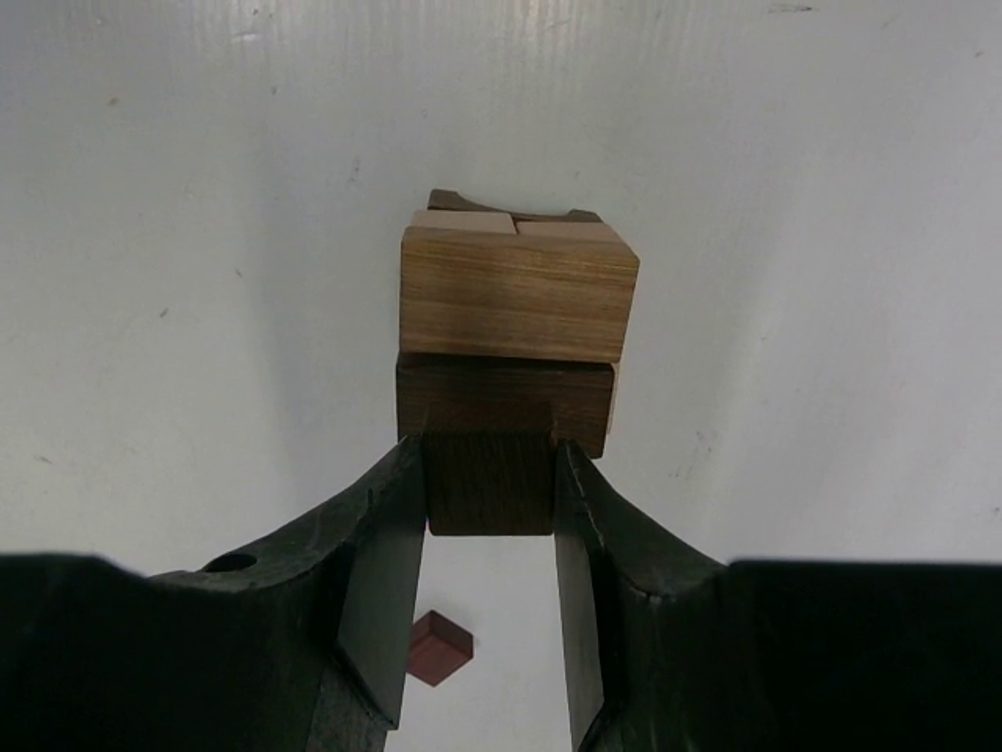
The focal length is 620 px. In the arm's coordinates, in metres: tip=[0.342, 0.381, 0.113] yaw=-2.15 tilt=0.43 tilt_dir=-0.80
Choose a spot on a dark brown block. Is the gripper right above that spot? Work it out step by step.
Dark brown block: pixel (487, 470)
Where the gripper would land: (491, 449)
Gap right in the picture: about -0.001 m
Gap up in the picture: about -0.003 m
Picture right, in the arm's axes = (cos(yaw), sin(yaw)) = (cos(-2.15), sin(-2.15)) = (-0.547, -0.837)
Picture up, in the arm's axes = (-sin(yaw), cos(yaw)) = (0.837, -0.547)
Move = gap right * picture right + gap up * picture up = -0.001 * (-0.547, -0.837) + (-0.003) * (0.837, -0.547) = (-0.002, 0.002) m
Target = tip + move = (0.342, 0.381) + (-0.002, 0.002) = (0.340, 0.383) m
Distance to move = sqrt((-0.002)^2 + 0.002^2) = 0.003 m
Lined up (within 0.02 m)? 0.003 < 0.02, so yes
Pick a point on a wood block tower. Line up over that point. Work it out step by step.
Wood block tower: pixel (515, 290)
Where the gripper would land: (491, 449)
Gap right in the picture: about 0.009 m
Gap up in the picture: about 0.032 m
Picture right, in the arm's axes = (cos(yaw), sin(yaw)) = (cos(-2.15), sin(-2.15)) = (-0.547, -0.837)
Picture up, in the arm's axes = (-sin(yaw), cos(yaw)) = (0.837, -0.547)
Move = gap right * picture right + gap up * picture up = 0.009 * (-0.547, -0.837) + 0.032 * (0.837, -0.547) = (0.022, -0.025) m
Target = tip + move = (0.342, 0.381) + (0.022, -0.025) = (0.364, 0.356) m
Distance to move = sqrt(0.022^2 + (-0.025)^2) = 0.033 m
Lined up to begin with (within 0.02 m)? 0.033 >= 0.02, so no
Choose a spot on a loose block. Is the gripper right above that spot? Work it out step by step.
Loose block: pixel (434, 646)
Where the gripper would land: (491, 449)
Gap right in the picture: about -0.027 m
Gap up in the picture: about -0.169 m
Picture right, in the arm's axes = (cos(yaw), sin(yaw)) = (cos(-2.15), sin(-2.15)) = (-0.547, -0.837)
Picture up, in the arm's axes = (-sin(yaw), cos(yaw)) = (0.837, -0.547)
Move = gap right * picture right + gap up * picture up = -0.027 * (-0.547, -0.837) + (-0.169) * (0.837, -0.547) = (-0.127, 0.115) m
Target = tip + move = (0.342, 0.381) + (-0.127, 0.115) = (0.215, 0.496) m
Distance to move = sqrt((-0.127)^2 + 0.115^2) = 0.171 m
Lined up (within 0.02 m)? 0.171 >= 0.02, so no
